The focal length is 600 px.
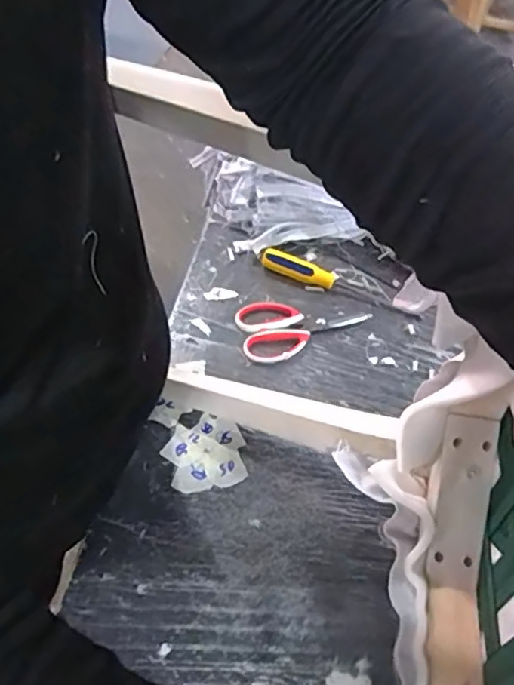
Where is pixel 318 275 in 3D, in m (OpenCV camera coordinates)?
(0.094, -0.101, 0.903)

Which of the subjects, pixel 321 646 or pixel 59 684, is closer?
pixel 59 684

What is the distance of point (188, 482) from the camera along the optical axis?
71.8 cm

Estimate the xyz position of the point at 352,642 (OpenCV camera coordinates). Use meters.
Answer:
(0.100, 0.316, 0.626)

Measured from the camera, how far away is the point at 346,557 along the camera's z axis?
2.238 ft

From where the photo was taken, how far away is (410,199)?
25.8cm

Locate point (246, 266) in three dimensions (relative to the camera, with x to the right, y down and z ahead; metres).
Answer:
(-0.016, -0.118, 0.931)

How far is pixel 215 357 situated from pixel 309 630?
0.361 metres

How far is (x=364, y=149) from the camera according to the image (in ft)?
0.898

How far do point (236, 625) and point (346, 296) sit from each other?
487 mm

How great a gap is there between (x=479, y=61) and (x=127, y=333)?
0.928ft

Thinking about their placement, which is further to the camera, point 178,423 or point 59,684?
point 178,423

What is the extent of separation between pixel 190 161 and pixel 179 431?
624mm

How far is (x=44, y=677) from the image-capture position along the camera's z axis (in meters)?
0.264

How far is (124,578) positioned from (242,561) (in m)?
0.131

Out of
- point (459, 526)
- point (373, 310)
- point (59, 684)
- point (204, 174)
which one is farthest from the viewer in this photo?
point (204, 174)

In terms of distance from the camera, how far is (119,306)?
417mm

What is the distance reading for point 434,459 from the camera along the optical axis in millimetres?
622

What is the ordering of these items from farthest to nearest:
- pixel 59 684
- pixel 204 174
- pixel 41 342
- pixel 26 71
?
1. pixel 204 174
2. pixel 41 342
3. pixel 59 684
4. pixel 26 71

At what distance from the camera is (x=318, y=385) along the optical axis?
2.652 ft

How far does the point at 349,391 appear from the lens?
2.640ft

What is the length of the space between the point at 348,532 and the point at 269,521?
94 millimetres
